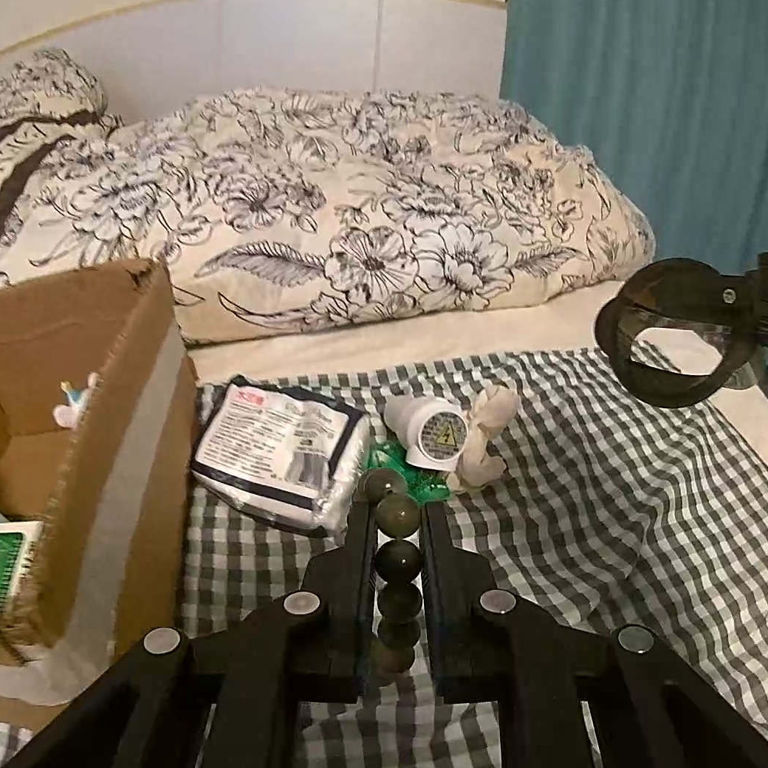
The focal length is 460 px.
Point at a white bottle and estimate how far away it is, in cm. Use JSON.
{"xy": [430, 427], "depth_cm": 28.8}
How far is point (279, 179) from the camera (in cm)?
46.5
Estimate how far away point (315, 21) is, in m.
0.818
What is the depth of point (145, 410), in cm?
21.2
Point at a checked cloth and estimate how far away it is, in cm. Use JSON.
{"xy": [633, 523], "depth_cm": 28.8}
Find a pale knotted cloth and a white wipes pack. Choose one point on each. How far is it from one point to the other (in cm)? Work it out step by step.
Pale knotted cloth: at (481, 439), depth ≈ 30.1 cm
White wipes pack: at (279, 456), depth ≈ 30.4 cm
Difference in the image plane ≈ 13.7 cm
Depth difference = 30.4 − 30.1 = 0.3 cm
Distance = √(difference in the image plane² + depth difference²) = √(13.7² + 0.3²) = 13.7 cm
